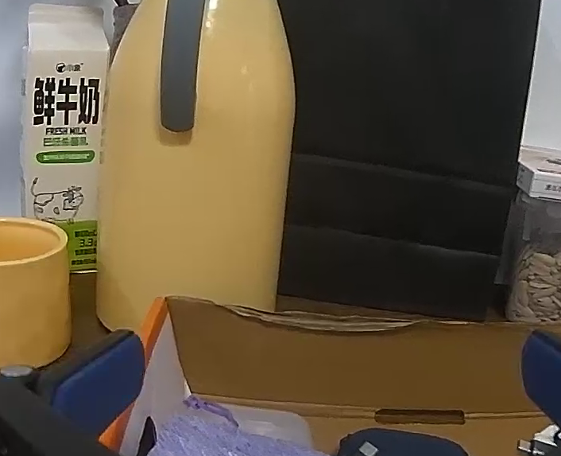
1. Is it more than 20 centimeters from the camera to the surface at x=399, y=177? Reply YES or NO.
YES
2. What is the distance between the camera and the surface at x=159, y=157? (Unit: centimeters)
Its depth is about 36.8 centimeters.
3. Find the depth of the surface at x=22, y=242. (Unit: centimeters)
Its depth is about 40.0 centimeters.
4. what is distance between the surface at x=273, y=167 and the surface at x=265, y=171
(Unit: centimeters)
Roughly 1.0 centimeters in a straight line.
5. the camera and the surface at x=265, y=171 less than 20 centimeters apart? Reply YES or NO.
NO
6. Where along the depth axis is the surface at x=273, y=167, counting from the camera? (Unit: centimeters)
It's about 40.7 centimeters away.
